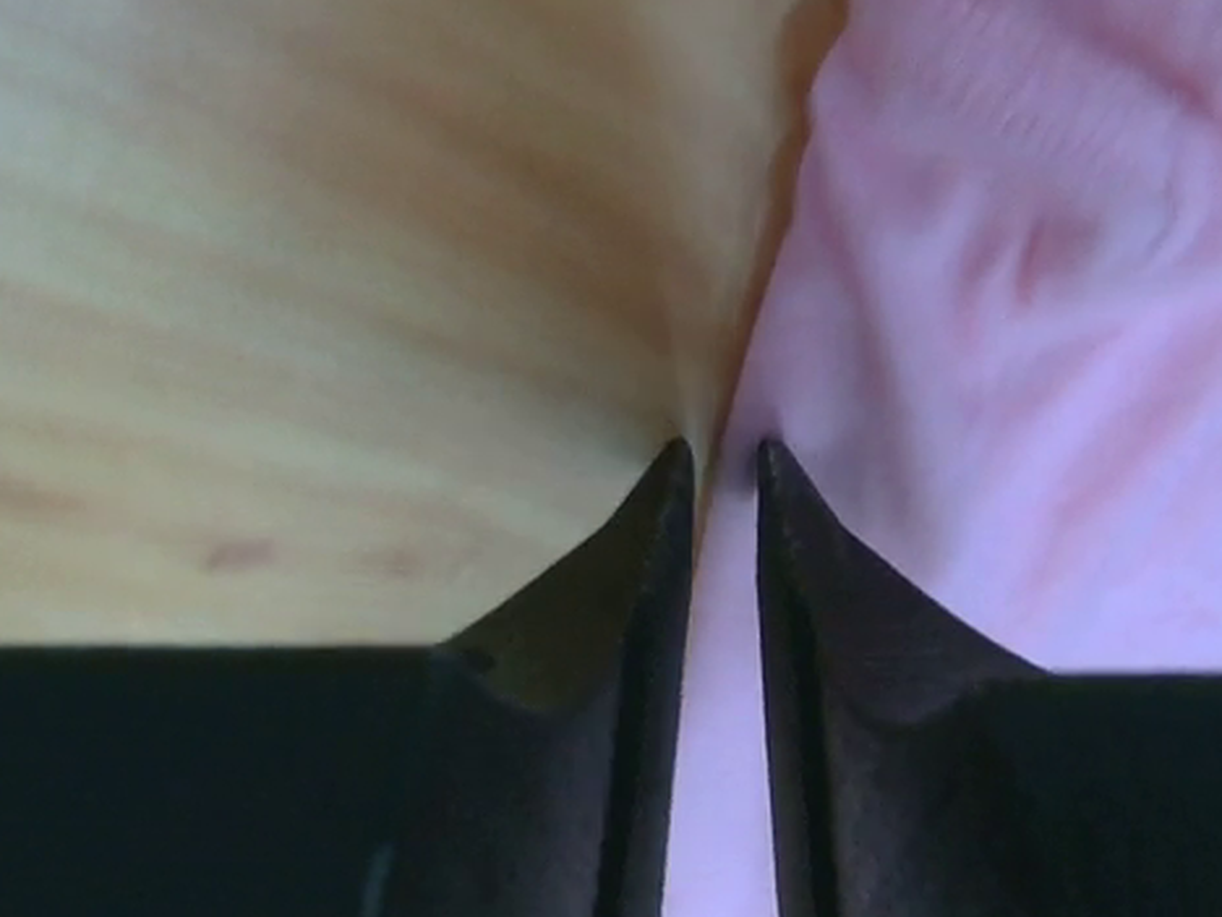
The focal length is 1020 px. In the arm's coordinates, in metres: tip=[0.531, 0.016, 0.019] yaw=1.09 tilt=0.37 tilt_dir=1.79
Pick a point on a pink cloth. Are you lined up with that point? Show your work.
Pink cloth: pixel (1139, 343)
Where the gripper would land: (722, 466)
Offset right in the picture: about 0.063 m
Offset up in the picture: about 0.013 m
Picture right, in the arm's axes = (cos(yaw), sin(yaw)) = (cos(1.09), sin(1.09)) = (0.462, 0.887)
Picture up, in the arm's axes = (-sin(yaw), cos(yaw)) = (-0.887, 0.462)
Move = offset right * picture right + offset up * picture up = 0.063 * (0.462, 0.887) + 0.013 * (-0.887, 0.462) = (0.018, 0.062) m
New position = tip + move = (0.531, 0.016) + (0.018, 0.062) = (0.549, 0.078) m
Distance to move = sqrt(0.018^2 + 0.062^2) = 0.065 m
Lined up (within 0.02 m)? 0.065 >= 0.02, so no
